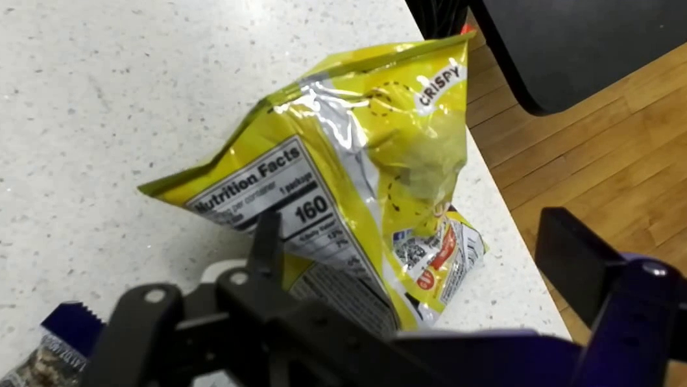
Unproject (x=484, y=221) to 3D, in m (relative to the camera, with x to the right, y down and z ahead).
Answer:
(0.075, 0.015, 0.257)

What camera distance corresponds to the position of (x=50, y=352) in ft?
0.62

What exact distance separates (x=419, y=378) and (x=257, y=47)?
0.19m

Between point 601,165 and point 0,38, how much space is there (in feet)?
4.53

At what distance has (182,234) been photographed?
219 millimetres

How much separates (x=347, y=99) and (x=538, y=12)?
223 mm

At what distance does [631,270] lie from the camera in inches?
4.48

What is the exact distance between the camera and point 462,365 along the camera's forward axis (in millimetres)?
87

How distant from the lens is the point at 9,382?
18.3 centimetres

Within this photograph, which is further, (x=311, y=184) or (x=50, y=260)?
(x=50, y=260)

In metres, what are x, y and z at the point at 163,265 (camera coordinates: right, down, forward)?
(-0.083, 0.033, 0.217)

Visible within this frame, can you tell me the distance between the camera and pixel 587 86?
12.65 inches

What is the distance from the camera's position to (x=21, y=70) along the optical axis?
20.4 cm

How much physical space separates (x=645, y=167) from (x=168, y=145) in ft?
4.73

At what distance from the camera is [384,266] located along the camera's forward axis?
0.16 meters

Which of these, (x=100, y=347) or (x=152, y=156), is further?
(x=152, y=156)

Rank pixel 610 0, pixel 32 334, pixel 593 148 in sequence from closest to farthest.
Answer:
1. pixel 32 334
2. pixel 610 0
3. pixel 593 148

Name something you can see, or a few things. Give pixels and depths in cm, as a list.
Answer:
- nut bar (41, 373): 18.5 cm
